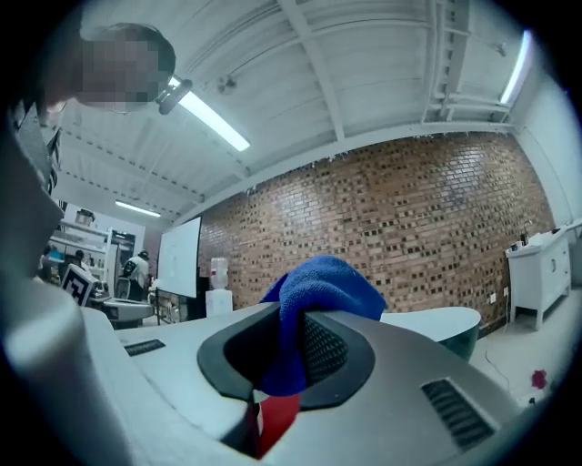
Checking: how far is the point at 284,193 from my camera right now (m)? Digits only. 2.16
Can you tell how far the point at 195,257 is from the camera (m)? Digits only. 1.47
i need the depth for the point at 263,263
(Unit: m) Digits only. 2.00
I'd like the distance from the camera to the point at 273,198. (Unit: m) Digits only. 2.24
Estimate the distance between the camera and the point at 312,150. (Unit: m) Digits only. 2.12
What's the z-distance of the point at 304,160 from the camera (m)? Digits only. 2.14
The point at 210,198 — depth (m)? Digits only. 3.25
